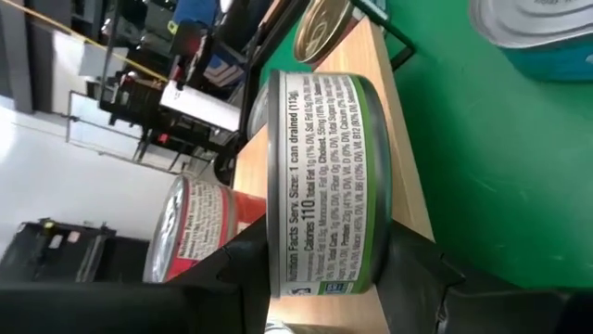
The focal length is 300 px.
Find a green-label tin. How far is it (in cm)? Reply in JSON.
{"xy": [323, 186], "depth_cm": 7.9}
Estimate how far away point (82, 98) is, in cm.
353.8
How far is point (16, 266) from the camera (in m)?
2.108
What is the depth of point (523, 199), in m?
0.128
